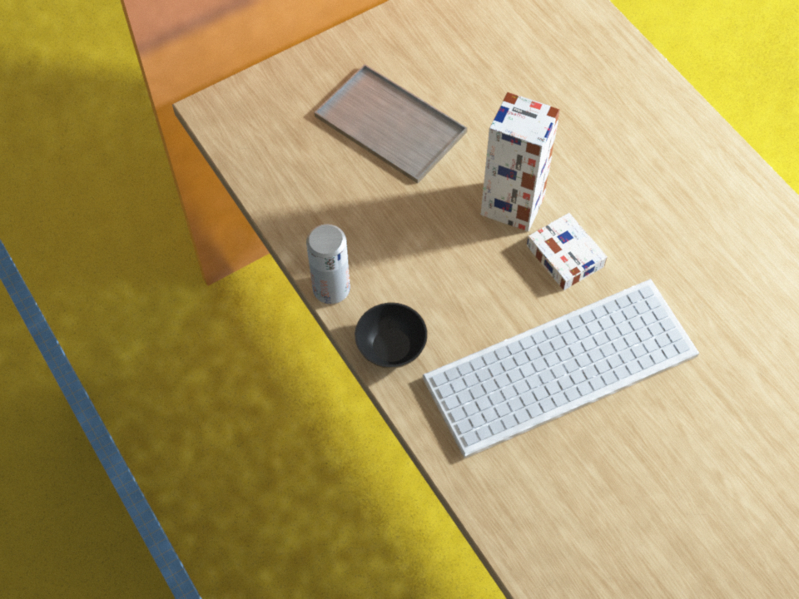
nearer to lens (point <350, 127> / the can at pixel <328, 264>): the can at pixel <328, 264>
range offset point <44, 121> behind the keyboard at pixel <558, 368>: 1.1 m
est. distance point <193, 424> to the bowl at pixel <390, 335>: 0.8 m
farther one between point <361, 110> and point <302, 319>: point <302, 319>
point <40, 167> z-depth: 2.6 m
